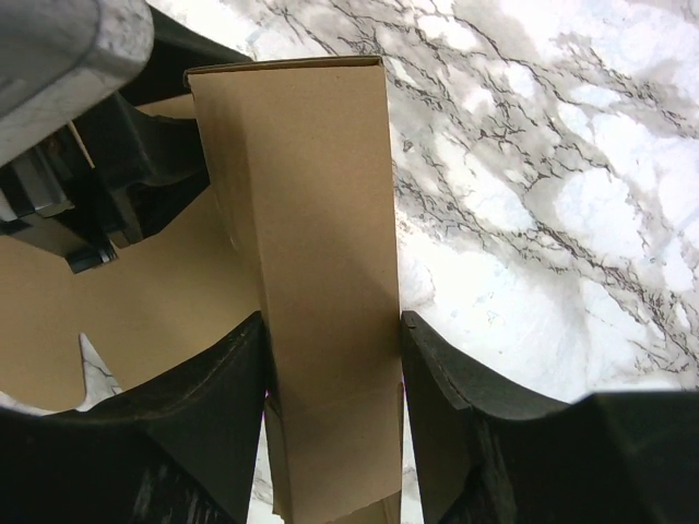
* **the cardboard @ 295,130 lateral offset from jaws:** Left: 10 mm.
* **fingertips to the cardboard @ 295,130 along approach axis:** 29 mm.
